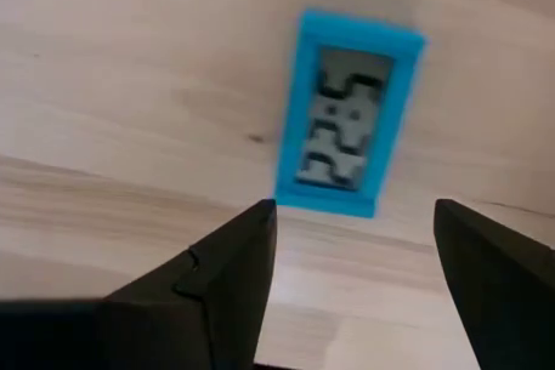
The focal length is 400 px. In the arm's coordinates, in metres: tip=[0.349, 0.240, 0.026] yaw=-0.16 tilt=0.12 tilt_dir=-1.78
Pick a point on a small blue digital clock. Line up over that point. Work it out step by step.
Small blue digital clock: pixel (347, 132)
Going straight down, the gripper lands at: (356, 169)
Gap right in the picture: about -0.003 m
Gap up in the picture: about 0.013 m
Picture right, in the arm's axes = (cos(yaw), sin(yaw)) = (cos(-0.16), sin(-0.16)) = (0.987, -0.159)
Picture up, in the arm's axes = (-sin(yaw), cos(yaw)) = (0.159, 0.987)
Move = gap right * picture right + gap up * picture up = -0.003 * (0.987, -0.159) + 0.013 * (0.159, 0.987) = (-0.001, 0.013) m
New position = tip + move = (0.349, 0.240) + (-0.001, 0.013) = (0.348, 0.253) m
Distance to move = sqrt((-0.001)^2 + 0.013^2) = 0.013 m
Lined up to begin with (within 0.02 m)? 0.013 < 0.02, so yes
